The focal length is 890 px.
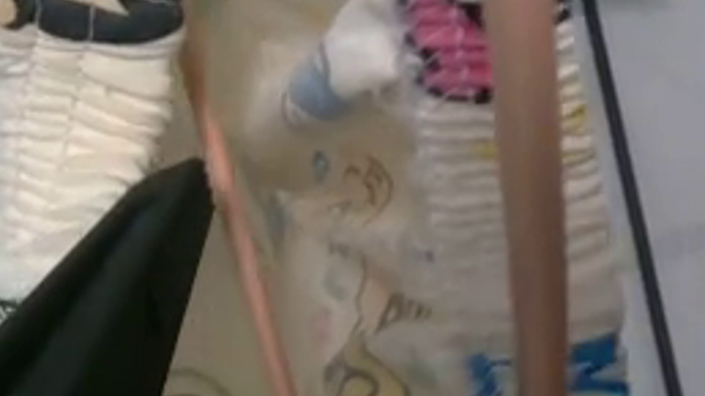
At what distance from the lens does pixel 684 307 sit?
1.161m

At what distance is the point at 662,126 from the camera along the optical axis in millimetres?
1220

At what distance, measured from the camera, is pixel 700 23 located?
126.7cm

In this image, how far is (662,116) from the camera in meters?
1.223
